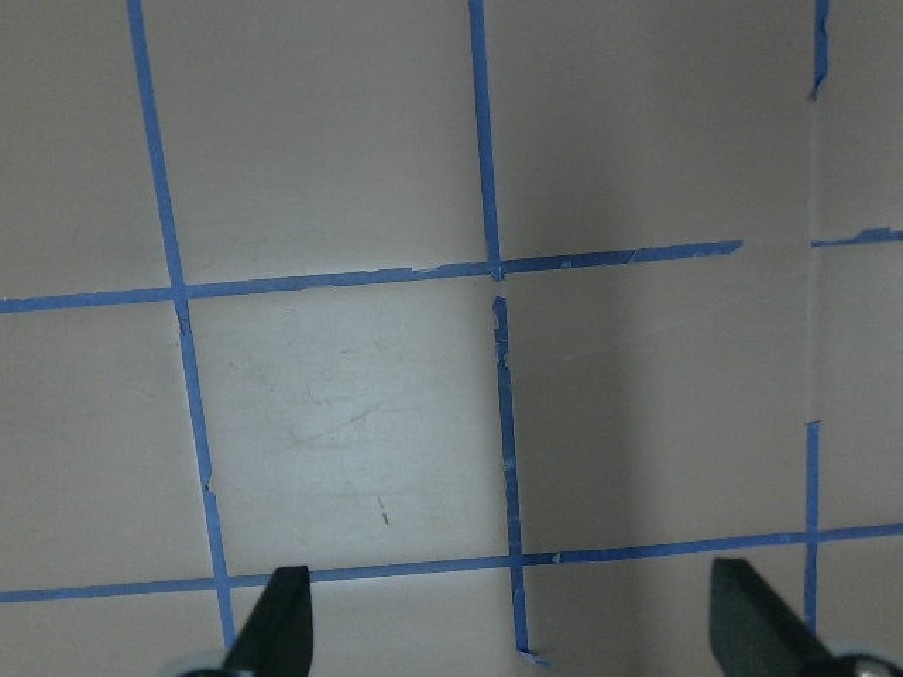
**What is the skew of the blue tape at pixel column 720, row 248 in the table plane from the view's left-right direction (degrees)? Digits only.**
5

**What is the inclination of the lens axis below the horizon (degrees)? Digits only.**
80

